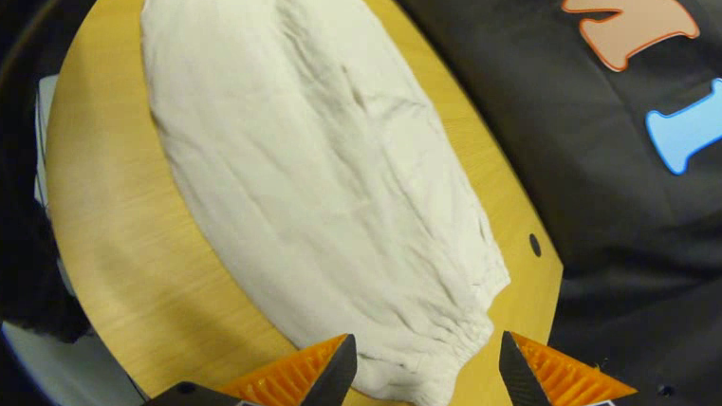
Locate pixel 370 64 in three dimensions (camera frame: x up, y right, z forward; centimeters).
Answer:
(22.6, 0.4, 40.0)

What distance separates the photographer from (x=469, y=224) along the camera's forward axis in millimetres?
377

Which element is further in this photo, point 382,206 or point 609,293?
point 609,293

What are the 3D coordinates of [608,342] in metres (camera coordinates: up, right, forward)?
(-0.444, 0.645, 0.533)

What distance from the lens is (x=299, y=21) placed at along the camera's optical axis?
0.966ft

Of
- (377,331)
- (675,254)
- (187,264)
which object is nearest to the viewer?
(187,264)

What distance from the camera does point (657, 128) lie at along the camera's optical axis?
0.375m

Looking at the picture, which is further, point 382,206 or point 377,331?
point 382,206

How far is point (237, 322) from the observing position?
0.161 meters

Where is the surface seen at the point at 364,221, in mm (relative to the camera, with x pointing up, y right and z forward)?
(-17, 3, 253)

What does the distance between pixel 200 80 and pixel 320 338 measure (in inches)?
9.30

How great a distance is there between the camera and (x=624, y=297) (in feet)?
1.837

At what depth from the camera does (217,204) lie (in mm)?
183

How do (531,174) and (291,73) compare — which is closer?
(291,73)

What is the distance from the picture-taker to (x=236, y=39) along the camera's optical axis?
239 mm

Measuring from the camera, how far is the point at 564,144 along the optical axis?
0.536 metres

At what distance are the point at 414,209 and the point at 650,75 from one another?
59.1 centimetres

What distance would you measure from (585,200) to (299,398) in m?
0.708

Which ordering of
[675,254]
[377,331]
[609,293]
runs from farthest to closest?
[609,293], [675,254], [377,331]

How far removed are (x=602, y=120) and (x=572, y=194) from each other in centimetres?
21.0

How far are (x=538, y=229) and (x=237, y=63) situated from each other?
2.195 ft

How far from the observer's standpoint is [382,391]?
0.633ft

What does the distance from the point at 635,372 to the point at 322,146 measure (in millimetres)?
887
